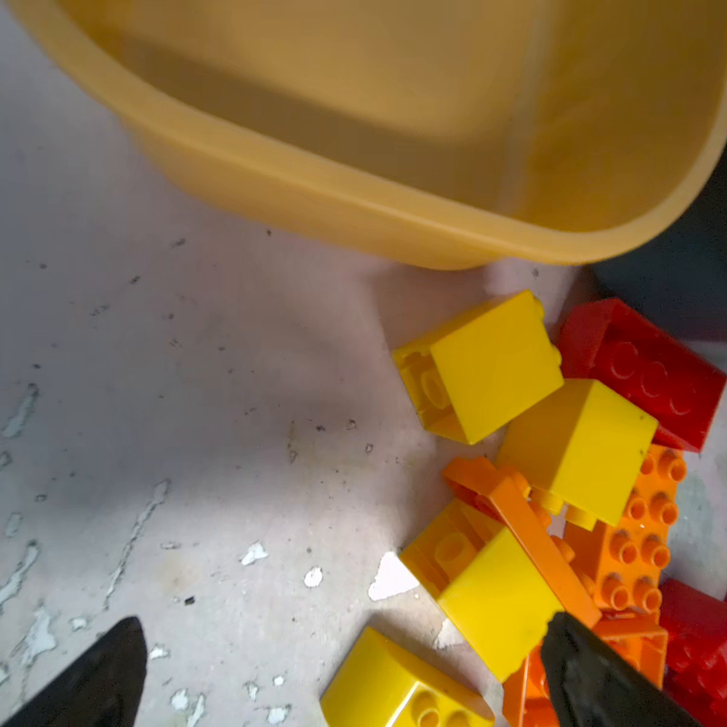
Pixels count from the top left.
Between the long orange plastic brick near 497,491 and the yellow tub near 428,132, which object is the closer one to the gripper's fingertips?
(1) the long orange plastic brick
(2) the yellow tub
-> 1
Must the yellow brick near 481,367 go left or right to be in the horizontal centre of the picture?
(1) right
(2) left
-> 2
Compared with the yellow brick near 481,367, is the long orange plastic brick near 497,491 down or up in the picture?
(1) down
(2) up
-> 1
